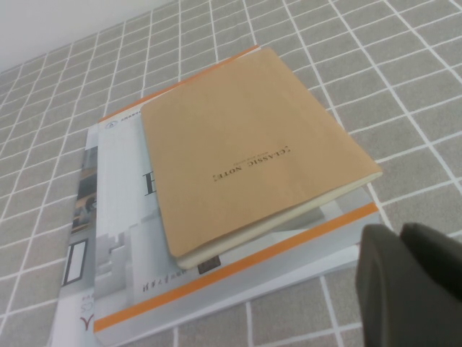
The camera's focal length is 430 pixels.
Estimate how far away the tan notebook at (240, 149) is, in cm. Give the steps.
Physical span ≈ 14.4 cm
Edges: (157, 190), (324, 109)
Span in the image = √((324 − 157)² + (190 − 109)²) = 186 px
Distance = focal length × physical span / span in the image = 430 × 14.4 / 186 = 33.3 cm
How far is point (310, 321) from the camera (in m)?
0.25
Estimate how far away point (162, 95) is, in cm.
45.5
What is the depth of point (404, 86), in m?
0.36
